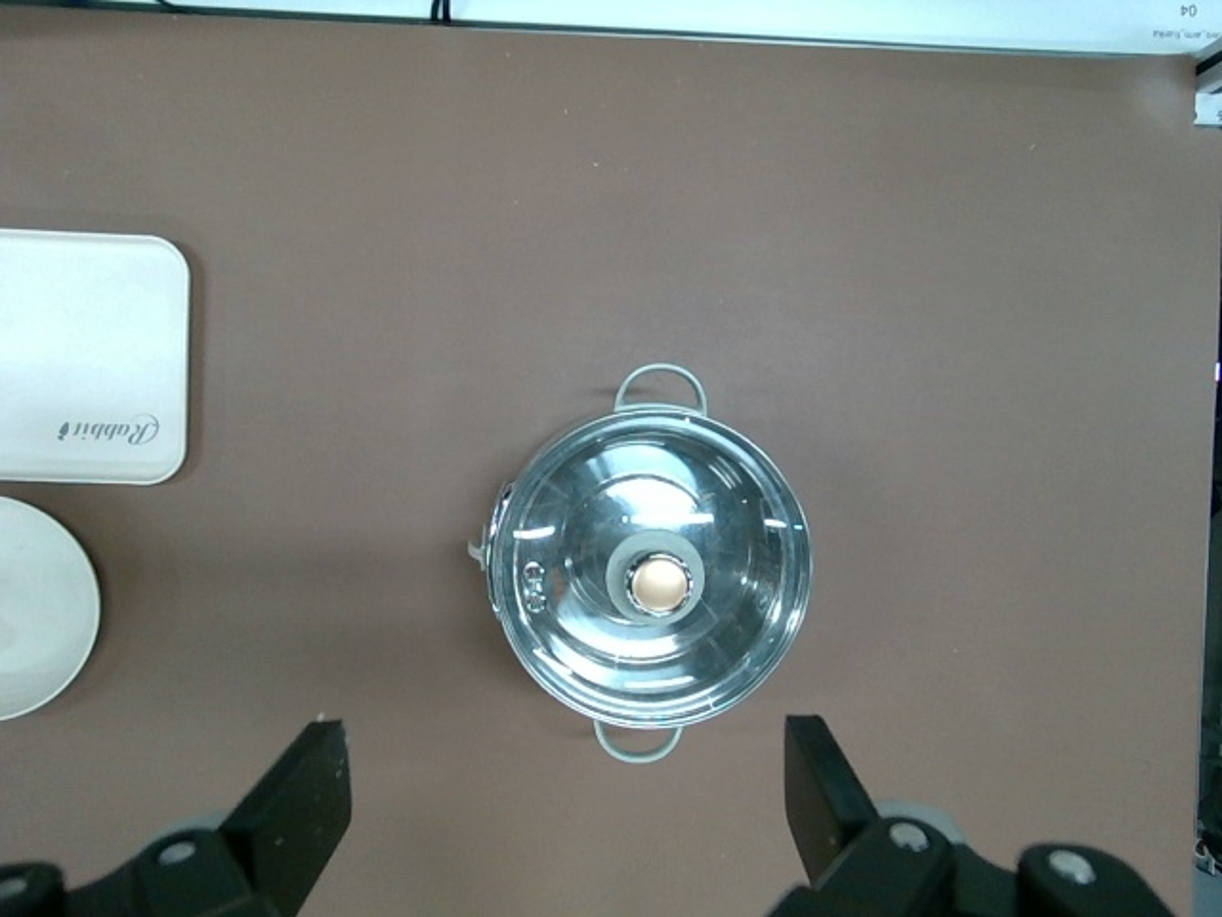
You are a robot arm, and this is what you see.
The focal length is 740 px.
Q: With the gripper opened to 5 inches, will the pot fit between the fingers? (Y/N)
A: N.
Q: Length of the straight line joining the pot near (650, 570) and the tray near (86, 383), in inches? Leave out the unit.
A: 21.0
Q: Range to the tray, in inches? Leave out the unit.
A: 25.6
